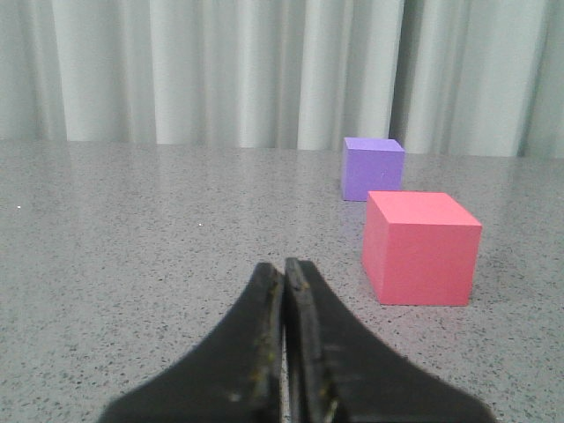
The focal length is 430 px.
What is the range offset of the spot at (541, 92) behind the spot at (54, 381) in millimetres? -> 497 mm.
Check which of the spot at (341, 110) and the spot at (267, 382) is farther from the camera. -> The spot at (341, 110).
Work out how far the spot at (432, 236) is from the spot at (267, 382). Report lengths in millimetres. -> 229 mm.
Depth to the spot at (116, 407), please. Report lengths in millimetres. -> 56 mm.
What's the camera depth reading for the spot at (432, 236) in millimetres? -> 273 mm.
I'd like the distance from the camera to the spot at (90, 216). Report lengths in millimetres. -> 413 mm.
